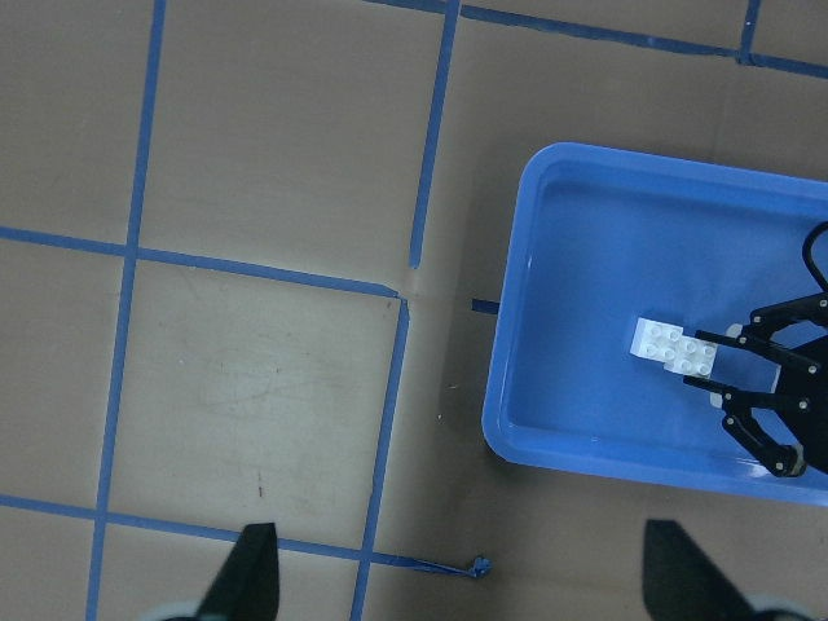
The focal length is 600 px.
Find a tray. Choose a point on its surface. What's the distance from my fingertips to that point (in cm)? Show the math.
Where the fingertips would meet: pixel (463, 527), depth ≈ 16.0 cm
Tray: pixel (518, 427), depth ≈ 52.4 cm
Ahead = object depth - fingertip depth = 52.4 - 16.0 = 36.4 cm
Right of the fingertips ≈ 7.4 cm
Down from the fingertips ≈ 4.5 cm
Straight-line distance = √(ahead² + right² + down²) = √(36.4² + 7.4² + 4.5²) = 37.4 cm
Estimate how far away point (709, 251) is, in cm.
51.1
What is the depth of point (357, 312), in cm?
51.9
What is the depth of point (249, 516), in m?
0.535
